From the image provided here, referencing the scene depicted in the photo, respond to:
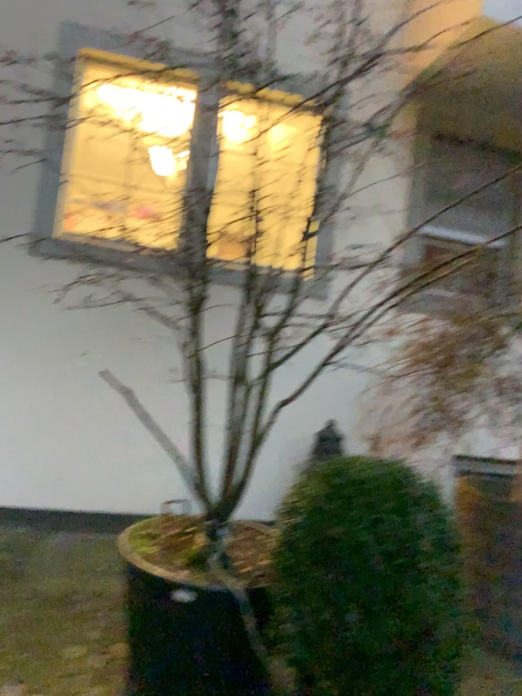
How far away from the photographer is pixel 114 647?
233cm

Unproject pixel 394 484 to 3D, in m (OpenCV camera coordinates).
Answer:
(0.40, 0.43, 1.72)

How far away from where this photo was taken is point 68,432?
374cm

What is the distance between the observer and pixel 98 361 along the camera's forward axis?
12.5 ft

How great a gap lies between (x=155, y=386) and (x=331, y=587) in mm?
2506

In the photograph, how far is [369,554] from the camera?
1603mm

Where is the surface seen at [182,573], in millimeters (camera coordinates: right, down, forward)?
(-281, 842, 2082)

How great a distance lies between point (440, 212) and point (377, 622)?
3.05 metres

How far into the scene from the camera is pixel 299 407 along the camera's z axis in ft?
12.6

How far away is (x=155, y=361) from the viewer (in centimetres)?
392

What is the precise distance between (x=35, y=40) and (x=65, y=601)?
3.36m

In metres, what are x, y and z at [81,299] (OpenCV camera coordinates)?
(-1.15, -0.27, 3.71)

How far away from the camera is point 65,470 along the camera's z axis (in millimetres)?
3727

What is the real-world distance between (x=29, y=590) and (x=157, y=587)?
1.00 m

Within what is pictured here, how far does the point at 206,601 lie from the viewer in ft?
6.51

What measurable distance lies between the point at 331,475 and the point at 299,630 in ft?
1.46

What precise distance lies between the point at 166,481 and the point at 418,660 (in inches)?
101

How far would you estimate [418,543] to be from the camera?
5.23ft
